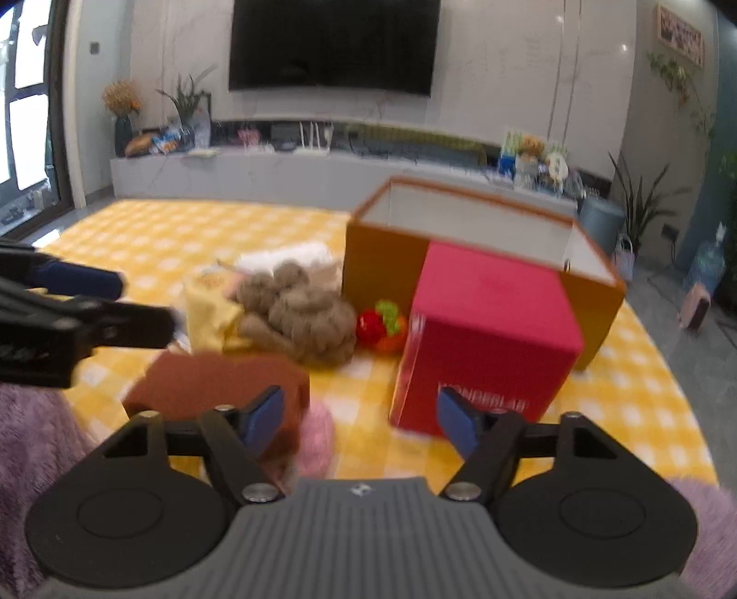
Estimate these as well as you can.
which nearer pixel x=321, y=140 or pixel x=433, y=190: Pixel x=433, y=190
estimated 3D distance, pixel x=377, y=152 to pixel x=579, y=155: 1.2 meters
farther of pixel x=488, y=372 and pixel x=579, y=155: Pixel x=579, y=155
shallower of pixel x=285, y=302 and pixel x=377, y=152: Pixel x=285, y=302
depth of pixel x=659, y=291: 1.5 meters
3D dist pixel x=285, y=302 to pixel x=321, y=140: 1.8 meters
